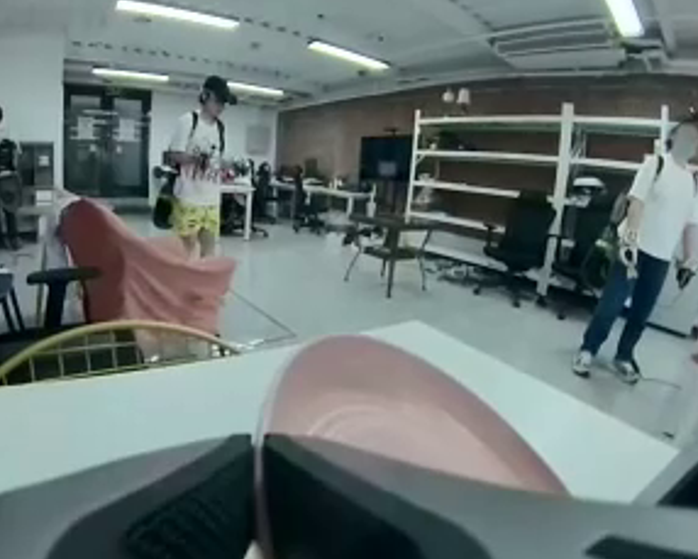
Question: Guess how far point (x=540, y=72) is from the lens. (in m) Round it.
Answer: 4.23 m

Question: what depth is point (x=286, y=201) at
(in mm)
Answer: 5786 mm

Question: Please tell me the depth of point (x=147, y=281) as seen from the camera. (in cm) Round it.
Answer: 124 cm

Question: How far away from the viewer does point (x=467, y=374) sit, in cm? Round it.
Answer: 46 cm

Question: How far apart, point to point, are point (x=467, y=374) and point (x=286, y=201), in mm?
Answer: 5615 mm

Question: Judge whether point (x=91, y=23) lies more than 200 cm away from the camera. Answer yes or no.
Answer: yes

